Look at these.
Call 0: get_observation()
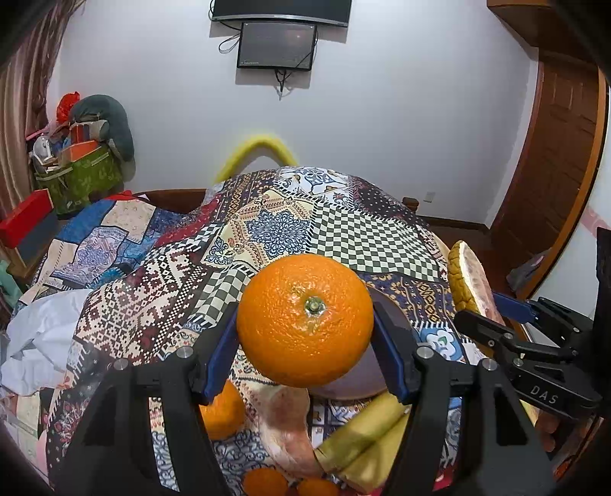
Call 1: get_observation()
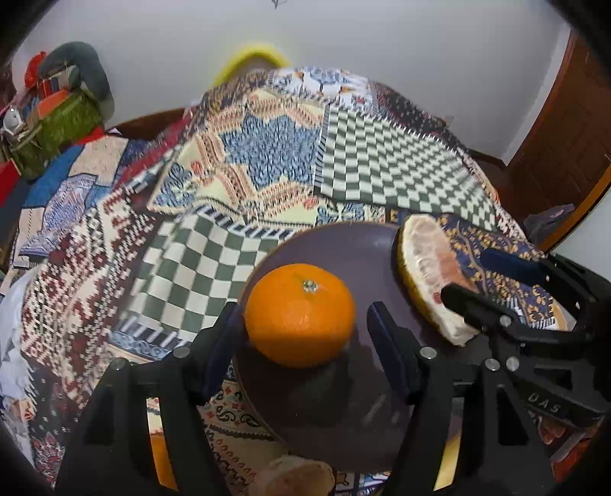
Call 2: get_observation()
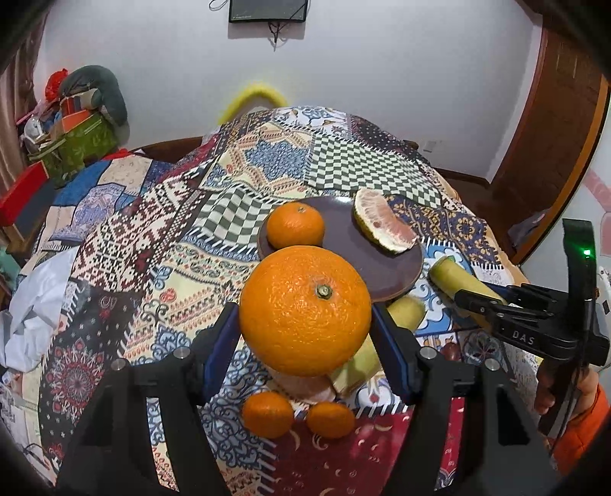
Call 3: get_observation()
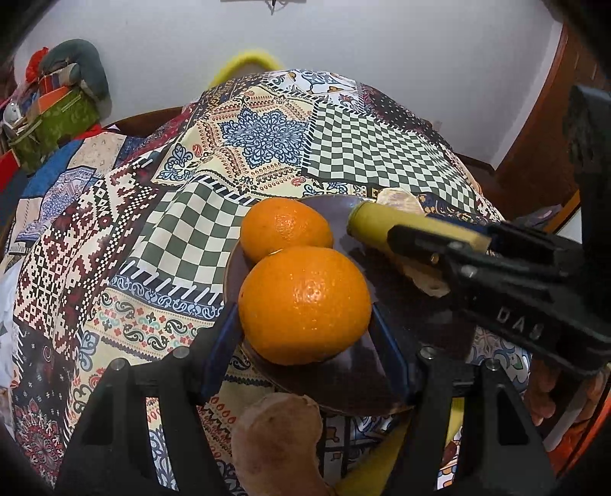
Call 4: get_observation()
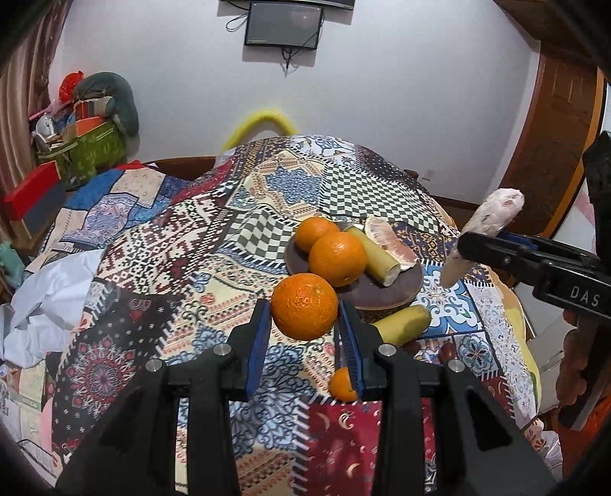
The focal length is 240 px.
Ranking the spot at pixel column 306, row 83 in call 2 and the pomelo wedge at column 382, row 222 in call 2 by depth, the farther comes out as the spot at pixel column 306, row 83 in call 2.
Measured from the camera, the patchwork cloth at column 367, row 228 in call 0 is 51.2 cm away.
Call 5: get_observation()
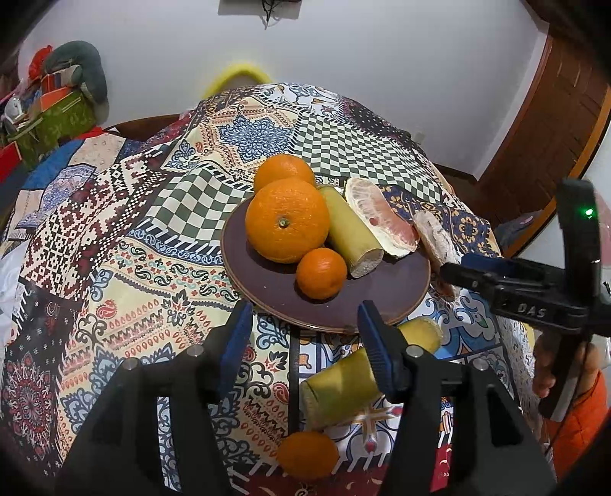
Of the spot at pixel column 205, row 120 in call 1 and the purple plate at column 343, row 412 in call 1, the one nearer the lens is the purple plate at column 343, row 412 in call 1.
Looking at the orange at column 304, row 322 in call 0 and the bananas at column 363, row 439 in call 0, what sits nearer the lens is the orange.
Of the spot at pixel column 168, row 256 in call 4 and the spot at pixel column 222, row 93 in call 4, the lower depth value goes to the spot at pixel column 168, row 256 in call 4.
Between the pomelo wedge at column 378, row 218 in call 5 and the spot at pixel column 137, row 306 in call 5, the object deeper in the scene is the pomelo wedge at column 378, row 218 in call 5.
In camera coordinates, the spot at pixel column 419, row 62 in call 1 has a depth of 91.6 cm.
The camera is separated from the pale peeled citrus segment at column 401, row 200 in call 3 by 21.1 cm.
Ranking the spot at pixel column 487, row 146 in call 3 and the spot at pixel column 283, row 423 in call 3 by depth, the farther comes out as the spot at pixel column 487, row 146 in call 3.
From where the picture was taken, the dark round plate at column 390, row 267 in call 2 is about 25.4 cm away.
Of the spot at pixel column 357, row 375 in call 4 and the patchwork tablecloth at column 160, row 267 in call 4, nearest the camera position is the spot at pixel column 357, row 375 in call 4.
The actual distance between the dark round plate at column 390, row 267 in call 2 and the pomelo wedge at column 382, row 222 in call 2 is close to 6.0 cm.
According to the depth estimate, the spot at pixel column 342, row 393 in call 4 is 16.9 cm from the camera.
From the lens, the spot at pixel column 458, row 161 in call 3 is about 41.9 cm away.
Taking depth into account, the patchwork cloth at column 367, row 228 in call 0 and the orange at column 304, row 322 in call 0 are 45.3 cm apart.
